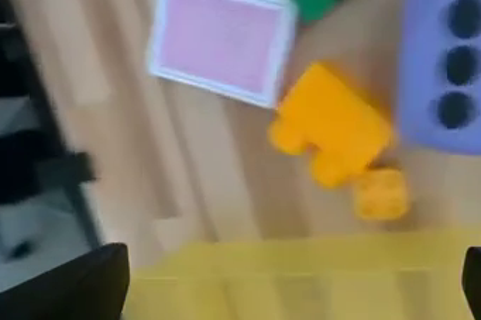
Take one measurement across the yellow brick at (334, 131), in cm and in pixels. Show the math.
Actual size ≈ 6.3 cm
Opposite edges: (287, 93), (372, 161)
Size in pixels = √((372 − 287)² + (161 − 93)²) = 109 px
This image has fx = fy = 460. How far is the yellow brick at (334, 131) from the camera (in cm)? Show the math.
Depth = focal length × actual size ÷ size in pixels = 460 × 6.3 ÷ 109 = 26.6 cm
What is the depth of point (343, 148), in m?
0.27
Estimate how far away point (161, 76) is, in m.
0.33
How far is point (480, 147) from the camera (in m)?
0.20
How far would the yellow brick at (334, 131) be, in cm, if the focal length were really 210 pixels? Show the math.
Depth = focal length × actual size ÷ size in pixels = 210 × 6.3 ÷ 109 = 12.1 cm
